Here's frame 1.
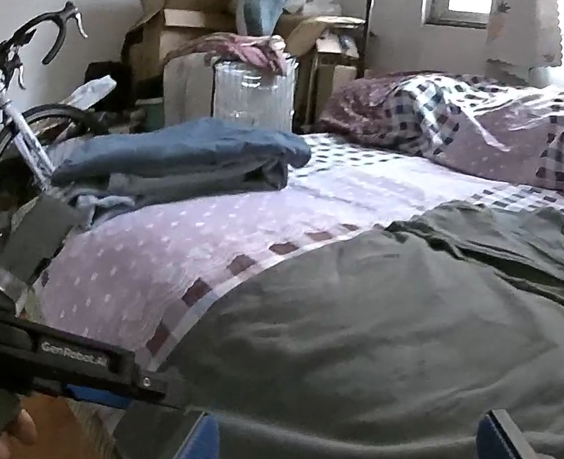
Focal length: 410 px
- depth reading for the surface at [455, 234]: 42.9 cm
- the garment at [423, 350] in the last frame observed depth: 23.5 cm
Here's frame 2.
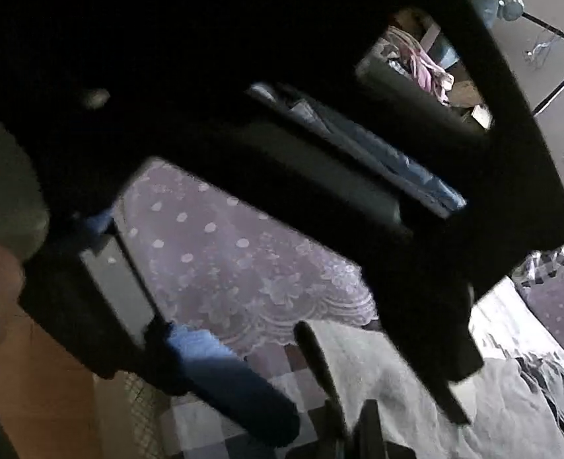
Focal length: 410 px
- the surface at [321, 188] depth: 7.0 cm
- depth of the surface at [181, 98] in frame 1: 140.1 cm
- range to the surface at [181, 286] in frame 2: 26.1 cm
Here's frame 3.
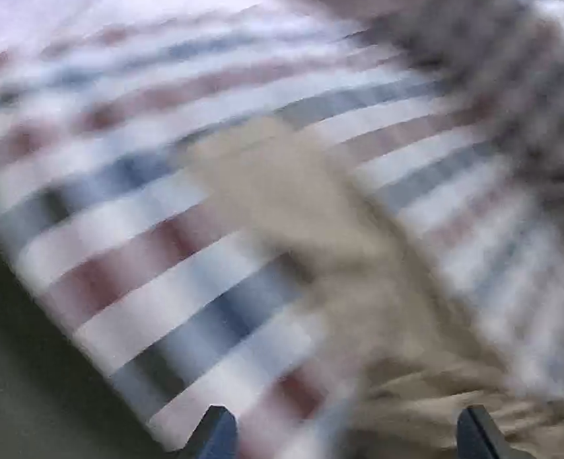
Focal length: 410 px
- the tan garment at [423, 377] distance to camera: 18.0 cm
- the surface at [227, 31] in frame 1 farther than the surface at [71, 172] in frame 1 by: 117.1 cm
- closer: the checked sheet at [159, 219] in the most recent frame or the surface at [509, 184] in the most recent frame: the checked sheet at [159, 219] in the most recent frame
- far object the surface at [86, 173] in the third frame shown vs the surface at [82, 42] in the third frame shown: the surface at [82, 42] in the third frame shown
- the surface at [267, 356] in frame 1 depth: 25.4 cm
